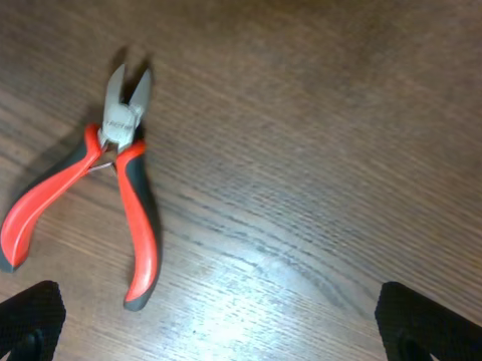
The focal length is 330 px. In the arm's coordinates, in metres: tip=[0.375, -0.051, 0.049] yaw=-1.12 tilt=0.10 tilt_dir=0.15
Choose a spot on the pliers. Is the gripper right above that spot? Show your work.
Pliers: pixel (116, 134)
Going straight down, the gripper lands at: (214, 213)
Error right in the image ≈ -0.038 m
Error up in the image ≈ 0.038 m
Image right, in the arm's axes = (cos(yaw), sin(yaw)) = (cos(-1.12), sin(-1.12)) = (0.436, -0.900)
Image up, in the arm's axes = (-sin(yaw), cos(yaw)) = (0.900, 0.436)
Move = error right × image right + error up × image up = -0.038 × (0.436, -0.900) + 0.038 × (0.900, 0.436) = (0.018, 0.051) m
Target = tip + move = (0.375, -0.051) + (0.018, 0.051) = (0.393, 0.000) m
Length of the move = √(0.018² + 0.051²) = 0.054 m
Lined up (within 0.02 m)? 0.054 ≥ 0.02, so no
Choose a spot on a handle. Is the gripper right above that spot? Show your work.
Handle: pixel (54, 182)
Going straight down, the gripper lands at: (214, 213)
Error right in the image ≈ -0.065 m
Error up in the image ≈ 0.019 m
Image right, in the arm's axes = (cos(yaw), sin(yaw)) = (cos(-1.12), sin(-1.12)) = (0.436, -0.900)
Image up, in the arm's axes = (-sin(yaw), cos(yaw)) = (0.900, 0.436)
Move = error right × image right + error up × image up = -0.065 × (0.436, -0.900) + 0.019 × (0.900, 0.436) = (-0.011, 0.067) m
Target = tip + move = (0.375, -0.051) + (-0.011, 0.067) = (0.364, 0.016) m
Length of the move = √((-0.011)² + 0.067²) = 0.068 m
Lined up (within 0.02 m)? 0.068 ≥ 0.02, so no
